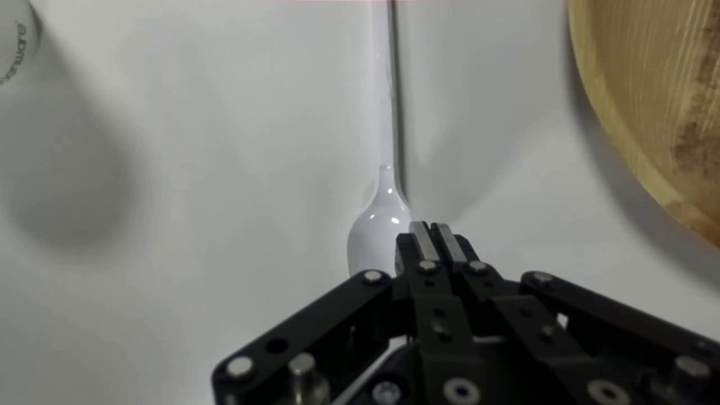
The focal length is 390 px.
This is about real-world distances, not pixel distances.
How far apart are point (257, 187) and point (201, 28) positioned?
73 millimetres

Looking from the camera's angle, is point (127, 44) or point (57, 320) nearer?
point (127, 44)

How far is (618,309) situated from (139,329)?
0.214m

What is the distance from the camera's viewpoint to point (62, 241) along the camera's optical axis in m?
0.196

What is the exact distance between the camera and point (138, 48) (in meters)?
0.171

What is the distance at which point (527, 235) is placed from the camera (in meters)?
0.177

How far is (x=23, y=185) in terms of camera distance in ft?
0.625

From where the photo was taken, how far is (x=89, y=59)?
0.174 metres

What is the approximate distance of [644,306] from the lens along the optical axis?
18.1 centimetres

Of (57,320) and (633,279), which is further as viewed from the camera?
(57,320)

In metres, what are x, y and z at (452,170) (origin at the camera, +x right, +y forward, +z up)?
(0.044, 0.172, 0.014)

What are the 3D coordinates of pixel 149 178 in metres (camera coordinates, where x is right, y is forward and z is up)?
(-0.098, 0.185, 0.011)

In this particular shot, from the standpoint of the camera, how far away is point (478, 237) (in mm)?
179

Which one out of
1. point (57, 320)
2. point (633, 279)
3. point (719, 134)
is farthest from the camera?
point (57, 320)

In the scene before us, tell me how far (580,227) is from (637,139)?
4.7 cm

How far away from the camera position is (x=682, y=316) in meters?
0.181

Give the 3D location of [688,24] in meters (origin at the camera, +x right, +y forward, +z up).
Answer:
(0.129, 0.148, 0.068)

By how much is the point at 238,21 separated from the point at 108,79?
66 mm

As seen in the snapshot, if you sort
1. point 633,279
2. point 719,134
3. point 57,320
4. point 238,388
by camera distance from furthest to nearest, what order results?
point 57,320 > point 633,279 > point 719,134 > point 238,388

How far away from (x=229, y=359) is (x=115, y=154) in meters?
0.143

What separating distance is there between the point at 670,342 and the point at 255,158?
15.8 centimetres

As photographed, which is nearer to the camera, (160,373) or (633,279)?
(633,279)

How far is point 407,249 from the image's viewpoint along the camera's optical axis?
13.9 cm
